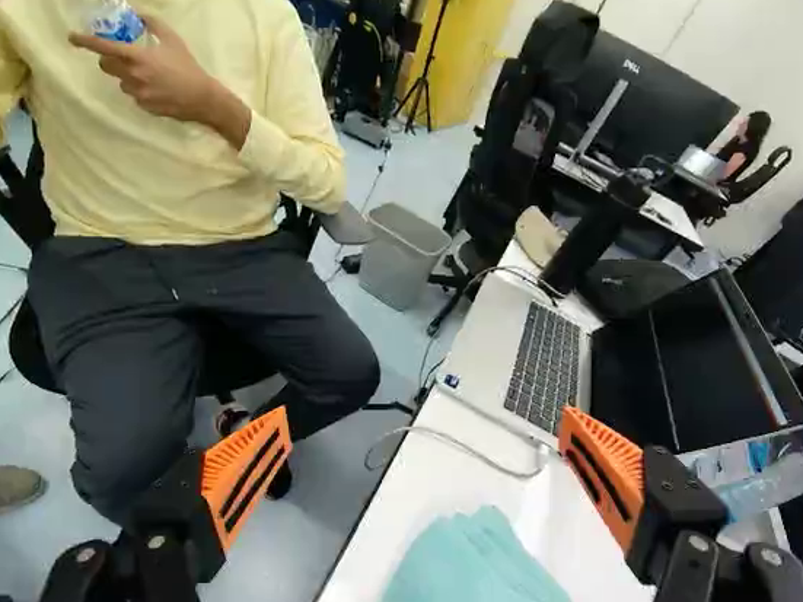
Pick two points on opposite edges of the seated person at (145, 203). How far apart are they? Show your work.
Real span ~ 54.7 cm
Edge pixels: (35, 250), (331, 125)
Span in pixels = sqrt((331 - 35)**2 + (250 - 125)**2) = 321 px
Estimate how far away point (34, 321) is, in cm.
56.8
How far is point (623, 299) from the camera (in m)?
0.693
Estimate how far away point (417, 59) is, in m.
3.306
